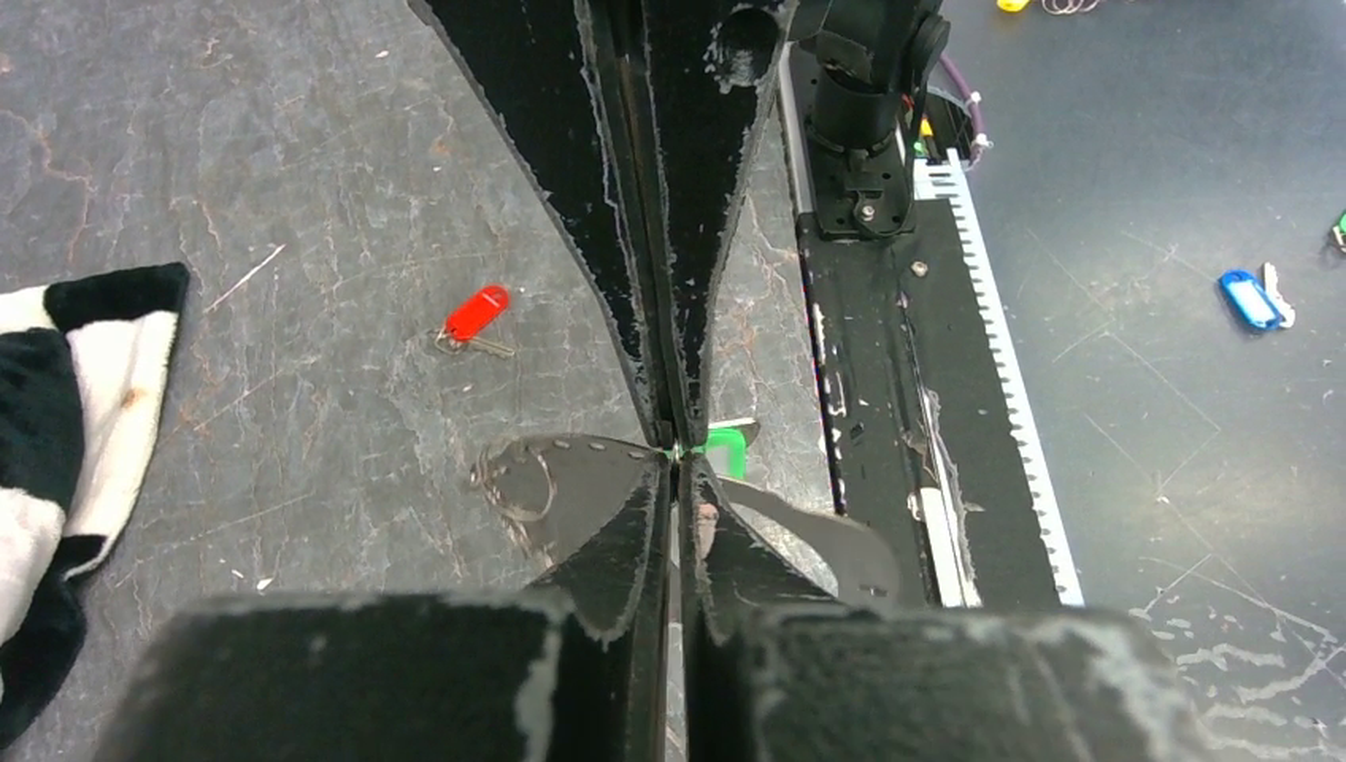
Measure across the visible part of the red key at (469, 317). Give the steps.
Actual size: about 4.9 cm
Edge pixels: (449, 336), (504, 288)
Size in pixels = sqrt((504 - 449)^2 + (336 - 288)^2) = 73 px
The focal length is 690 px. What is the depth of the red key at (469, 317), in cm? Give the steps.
Distance from the camera = focal length * actual size / size in pixels = 690 * 4.9 / 73 = 46.3 cm
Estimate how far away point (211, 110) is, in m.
0.547
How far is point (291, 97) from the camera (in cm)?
55.3
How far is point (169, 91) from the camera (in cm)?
55.7
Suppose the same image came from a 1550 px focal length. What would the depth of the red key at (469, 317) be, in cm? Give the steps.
Distance from the camera = focal length * actual size / size in pixels = 1550 * 4.9 / 73 = 104.0 cm
